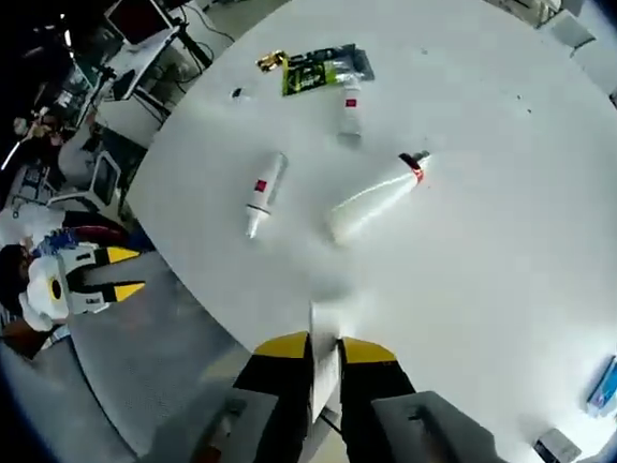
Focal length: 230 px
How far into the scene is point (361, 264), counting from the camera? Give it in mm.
264 millimetres

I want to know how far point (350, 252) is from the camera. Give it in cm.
26.9 centimetres

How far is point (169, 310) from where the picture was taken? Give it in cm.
31.7 centimetres

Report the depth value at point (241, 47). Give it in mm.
419 millimetres

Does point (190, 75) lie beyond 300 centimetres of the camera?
no

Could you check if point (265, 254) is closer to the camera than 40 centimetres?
yes

